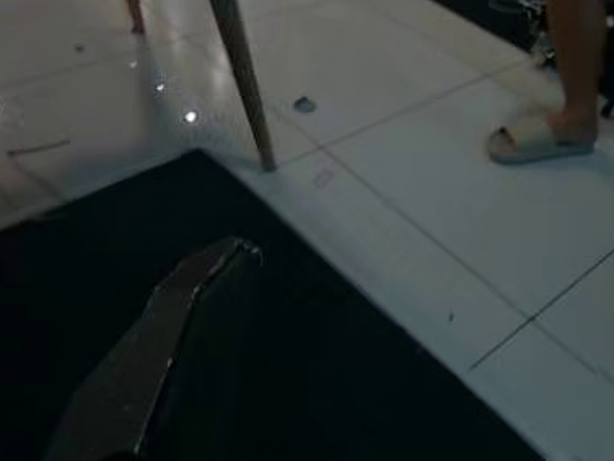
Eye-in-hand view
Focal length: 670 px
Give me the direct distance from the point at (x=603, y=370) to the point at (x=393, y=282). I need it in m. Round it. About 0.33 metres.
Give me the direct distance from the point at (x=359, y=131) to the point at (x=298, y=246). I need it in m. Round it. About 0.33 metres.
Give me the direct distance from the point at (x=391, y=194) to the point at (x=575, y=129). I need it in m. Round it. About 0.39 metres.
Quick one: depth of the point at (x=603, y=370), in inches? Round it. About 37 inches.
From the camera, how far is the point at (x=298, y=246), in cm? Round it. About 107 centimetres.
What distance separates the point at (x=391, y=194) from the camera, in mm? About 1169 millimetres.
